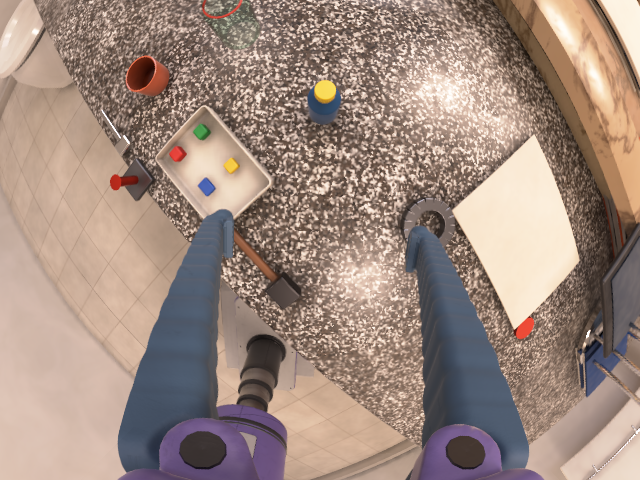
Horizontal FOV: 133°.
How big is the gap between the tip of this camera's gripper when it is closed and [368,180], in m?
0.194

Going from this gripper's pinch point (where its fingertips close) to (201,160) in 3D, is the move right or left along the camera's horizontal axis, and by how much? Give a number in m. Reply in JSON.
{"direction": "left", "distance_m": 0.205}

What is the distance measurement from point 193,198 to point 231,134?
131 millimetres

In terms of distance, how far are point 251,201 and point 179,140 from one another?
17.9cm

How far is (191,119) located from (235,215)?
18.1 cm

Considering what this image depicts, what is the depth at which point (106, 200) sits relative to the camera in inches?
50.70

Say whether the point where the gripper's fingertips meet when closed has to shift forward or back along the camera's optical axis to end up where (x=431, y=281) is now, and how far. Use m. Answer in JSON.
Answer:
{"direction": "back", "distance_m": 0.146}

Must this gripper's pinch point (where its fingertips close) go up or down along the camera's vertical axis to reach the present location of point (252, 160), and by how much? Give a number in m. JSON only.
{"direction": "up", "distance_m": 0.121}

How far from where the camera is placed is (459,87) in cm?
40.7

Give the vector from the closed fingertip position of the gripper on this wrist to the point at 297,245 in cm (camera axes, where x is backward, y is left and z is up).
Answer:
(-17.5, 4.0, -1.2)

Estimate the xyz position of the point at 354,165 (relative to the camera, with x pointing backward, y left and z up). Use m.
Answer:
(-0.445, -0.057, 0.123)

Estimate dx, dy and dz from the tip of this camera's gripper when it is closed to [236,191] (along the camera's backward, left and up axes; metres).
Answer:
(-0.146, 0.143, 0.079)

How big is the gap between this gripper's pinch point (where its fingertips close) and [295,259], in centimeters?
19.1

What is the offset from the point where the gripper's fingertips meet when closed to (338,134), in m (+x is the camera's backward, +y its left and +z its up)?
(-0.128, -0.029, 0.171)

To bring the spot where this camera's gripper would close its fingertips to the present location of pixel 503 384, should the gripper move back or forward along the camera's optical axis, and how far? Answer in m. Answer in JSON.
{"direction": "back", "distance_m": 0.239}

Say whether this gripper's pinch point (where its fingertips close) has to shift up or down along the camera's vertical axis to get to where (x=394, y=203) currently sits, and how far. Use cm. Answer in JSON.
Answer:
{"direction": "up", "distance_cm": 6.0}

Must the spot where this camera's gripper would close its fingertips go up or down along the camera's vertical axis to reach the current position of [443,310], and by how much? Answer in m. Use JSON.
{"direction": "down", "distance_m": 0.036}

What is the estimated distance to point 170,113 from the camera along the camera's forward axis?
16.26 inches

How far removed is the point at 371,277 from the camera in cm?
49.5

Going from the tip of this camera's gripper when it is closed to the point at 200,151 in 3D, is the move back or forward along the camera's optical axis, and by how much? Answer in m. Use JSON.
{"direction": "forward", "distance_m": 0.126}
